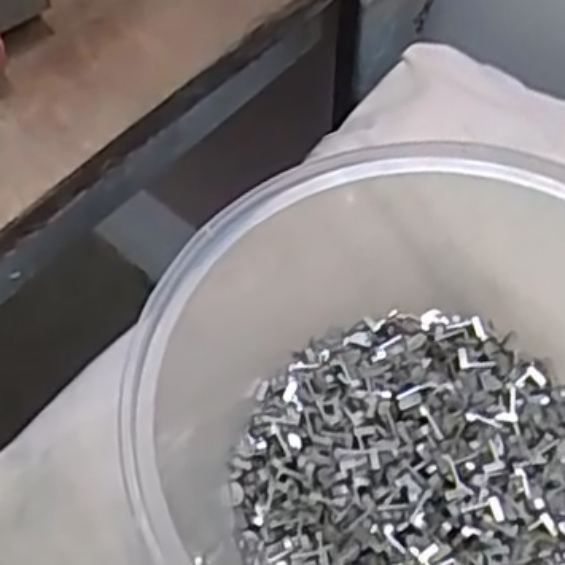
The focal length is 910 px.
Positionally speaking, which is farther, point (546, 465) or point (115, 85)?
point (115, 85)

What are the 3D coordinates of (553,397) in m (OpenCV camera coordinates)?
(0.075, 0.032, 0.265)

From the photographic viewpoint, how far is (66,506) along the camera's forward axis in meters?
0.26

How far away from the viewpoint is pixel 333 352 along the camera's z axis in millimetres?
273

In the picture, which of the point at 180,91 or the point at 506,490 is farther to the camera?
the point at 180,91

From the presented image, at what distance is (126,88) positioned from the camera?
31.4 centimetres

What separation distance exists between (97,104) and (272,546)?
0.15 meters

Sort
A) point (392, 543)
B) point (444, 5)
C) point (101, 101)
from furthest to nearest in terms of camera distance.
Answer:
point (444, 5)
point (101, 101)
point (392, 543)

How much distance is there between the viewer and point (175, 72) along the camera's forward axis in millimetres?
316

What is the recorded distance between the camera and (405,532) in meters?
0.24

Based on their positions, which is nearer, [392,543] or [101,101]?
[392,543]

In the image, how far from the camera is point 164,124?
31.8cm

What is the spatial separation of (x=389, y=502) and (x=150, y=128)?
5.90 inches

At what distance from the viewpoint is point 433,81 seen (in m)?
0.34

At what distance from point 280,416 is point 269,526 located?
30 mm

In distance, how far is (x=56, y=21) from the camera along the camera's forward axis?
0.33 m

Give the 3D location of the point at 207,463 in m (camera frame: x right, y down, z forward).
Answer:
(-0.022, 0.052, 0.264)

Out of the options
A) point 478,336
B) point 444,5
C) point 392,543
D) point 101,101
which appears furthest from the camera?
point 444,5

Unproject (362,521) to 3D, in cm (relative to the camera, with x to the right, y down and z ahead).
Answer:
(2.1, 6.2, 24.7)

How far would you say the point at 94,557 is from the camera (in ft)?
0.83

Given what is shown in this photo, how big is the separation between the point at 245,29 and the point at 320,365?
130mm

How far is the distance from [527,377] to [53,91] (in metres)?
0.18

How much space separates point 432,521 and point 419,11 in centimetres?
24.0
